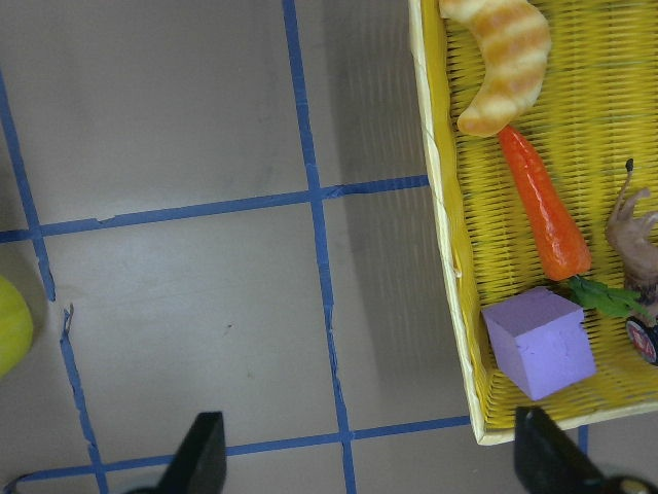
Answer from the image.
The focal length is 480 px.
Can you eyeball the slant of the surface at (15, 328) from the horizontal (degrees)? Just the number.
88

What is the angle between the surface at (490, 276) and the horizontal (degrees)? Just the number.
5

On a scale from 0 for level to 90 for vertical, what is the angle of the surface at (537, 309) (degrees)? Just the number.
85

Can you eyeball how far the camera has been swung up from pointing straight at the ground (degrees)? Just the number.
14

